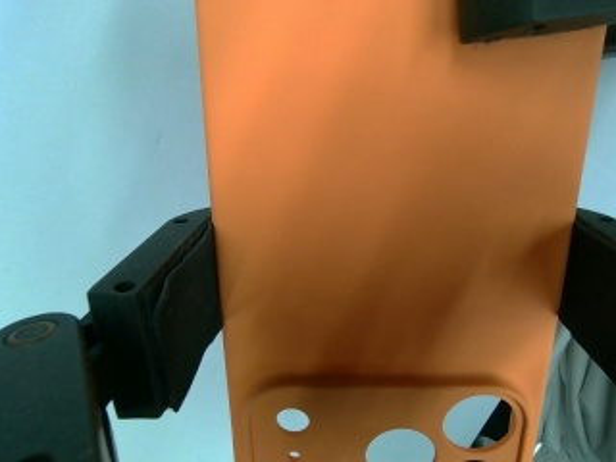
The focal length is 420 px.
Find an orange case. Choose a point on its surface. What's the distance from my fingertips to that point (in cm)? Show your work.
Where the fingertips would meet: pixel (399, 255), depth ~ 11.2 cm
Orange case: pixel (397, 137), depth ~ 7.4 cm
Ahead = object depth - fingertip depth = 7.4 - 11.2 = -3.8 cm
Right of the fingertips ~ -0.4 cm
Down from the fingertips ~ -2.3 cm
Total distance = sqrt(ahead**2 + right**2 + down**2) = sqrt((-3.8)**2 + (-0.4)**2 + (-2.3)**2) = 4.5 cm
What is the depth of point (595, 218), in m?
0.082
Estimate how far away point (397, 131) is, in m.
0.074
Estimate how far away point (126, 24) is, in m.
0.133
